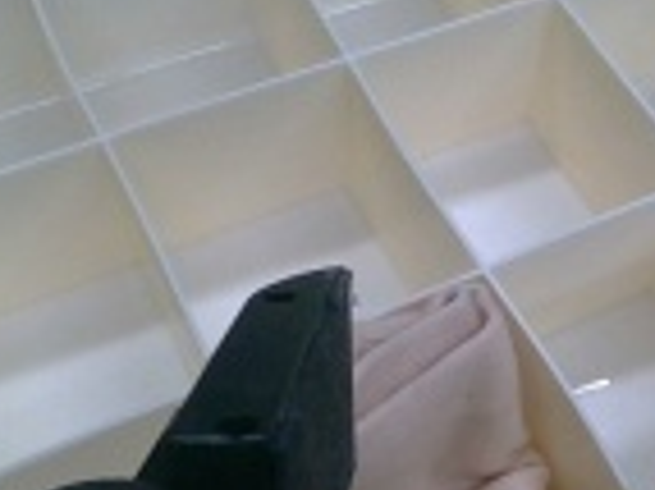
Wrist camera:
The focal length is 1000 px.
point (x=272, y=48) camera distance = 29.0 centimetres
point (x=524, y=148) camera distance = 27.8 centimetres
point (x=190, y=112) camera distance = 22.6 centimetres
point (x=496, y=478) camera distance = 19.6 centimetres
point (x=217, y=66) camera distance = 29.4 centimetres
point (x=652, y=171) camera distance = 23.2 centimetres
